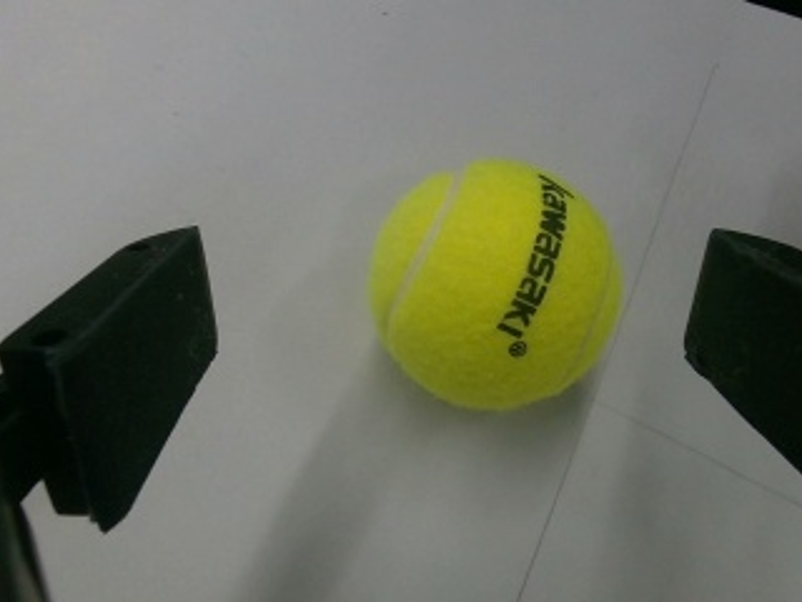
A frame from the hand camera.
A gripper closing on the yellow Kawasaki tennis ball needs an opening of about 6.1 cm.
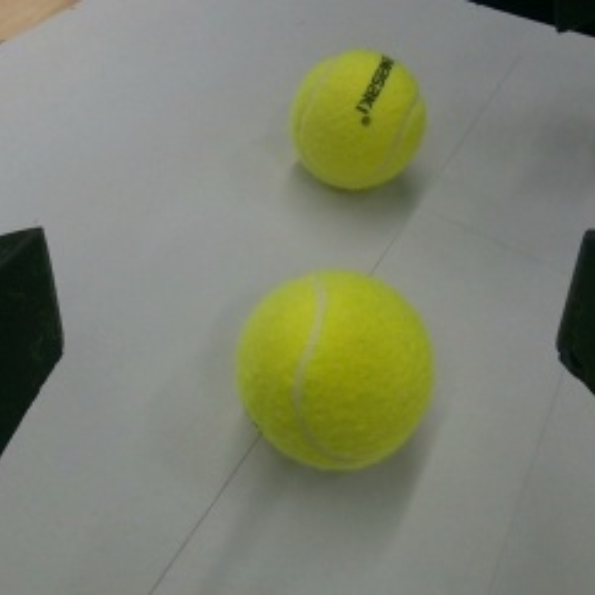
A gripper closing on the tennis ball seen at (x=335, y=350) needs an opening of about 6.2 cm.
